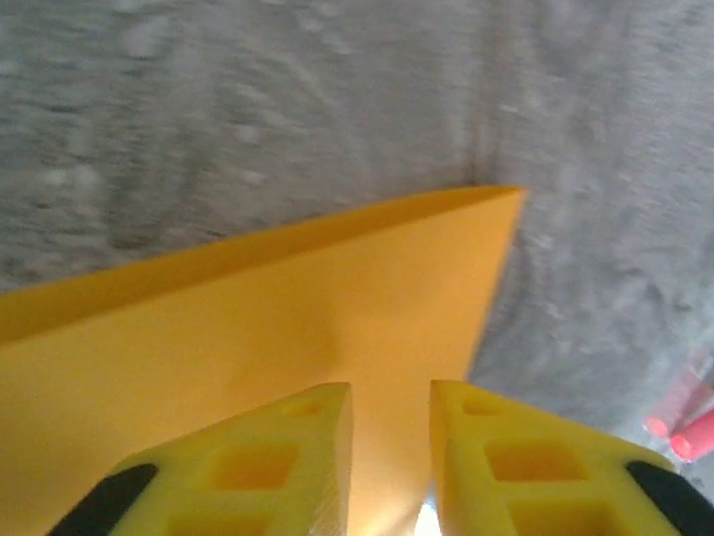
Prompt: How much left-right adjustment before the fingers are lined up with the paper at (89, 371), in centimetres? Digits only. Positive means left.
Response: 4.2

